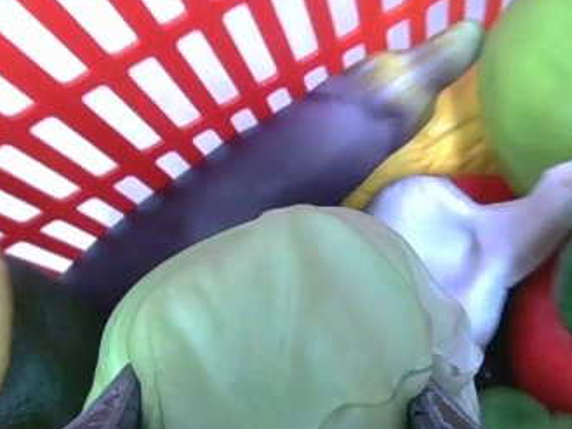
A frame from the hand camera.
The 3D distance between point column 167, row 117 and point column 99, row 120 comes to 2.4 cm.
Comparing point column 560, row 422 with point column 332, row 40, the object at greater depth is point column 332, row 40.
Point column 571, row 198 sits 19.3 cm from the camera.
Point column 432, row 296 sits 14.7 cm from the camera.
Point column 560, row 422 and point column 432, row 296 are 8.4 cm apart.
